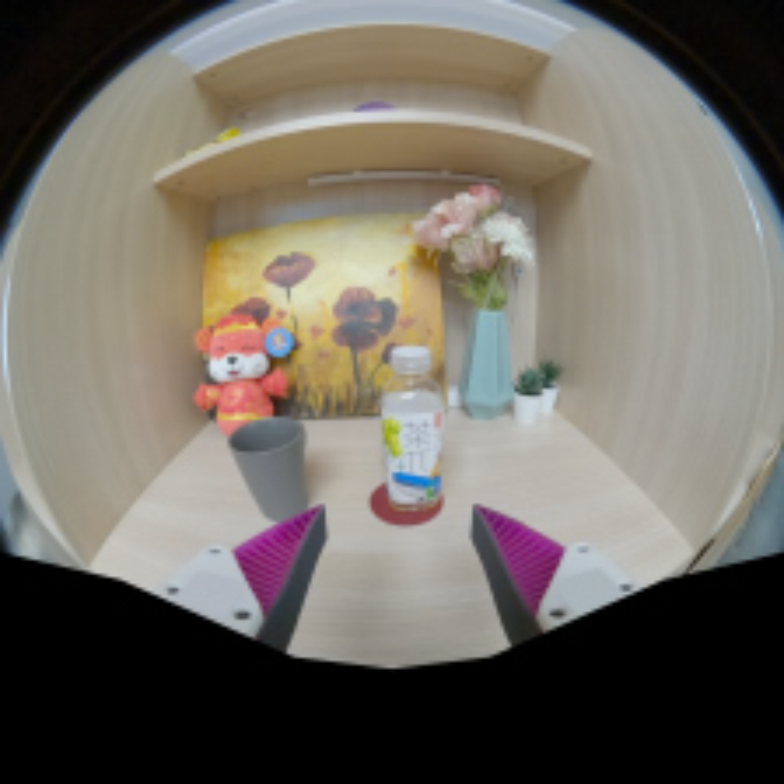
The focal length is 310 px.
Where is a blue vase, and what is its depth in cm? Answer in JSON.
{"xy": [484, 379], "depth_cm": 52.0}
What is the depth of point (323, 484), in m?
0.393
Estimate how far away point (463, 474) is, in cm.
40.4
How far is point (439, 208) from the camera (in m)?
0.411
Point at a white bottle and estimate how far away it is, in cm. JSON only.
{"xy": [411, 404], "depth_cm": 28.7}
